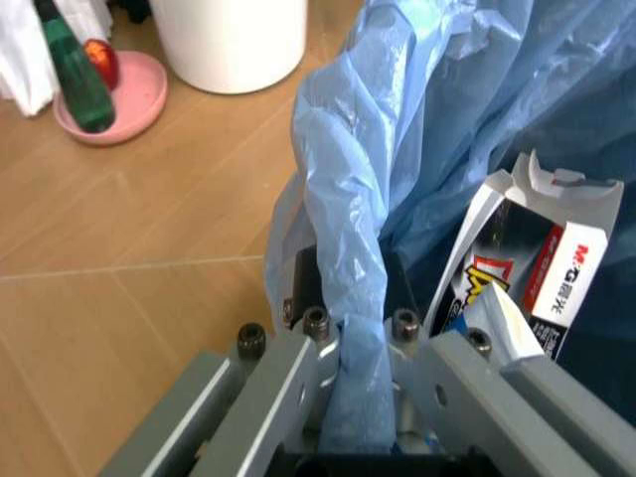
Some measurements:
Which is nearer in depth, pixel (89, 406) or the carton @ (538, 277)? The carton @ (538, 277).
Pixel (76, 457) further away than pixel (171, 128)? No.
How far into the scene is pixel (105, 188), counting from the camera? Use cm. 57.4 cm.
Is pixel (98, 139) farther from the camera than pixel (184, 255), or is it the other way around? Pixel (98, 139).
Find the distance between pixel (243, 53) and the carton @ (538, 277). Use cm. 61.8 cm.
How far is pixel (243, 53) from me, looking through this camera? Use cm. 64.1 cm.
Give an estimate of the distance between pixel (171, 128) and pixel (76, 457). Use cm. 44.9 cm.
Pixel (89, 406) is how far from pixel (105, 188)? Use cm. 29.3 cm.
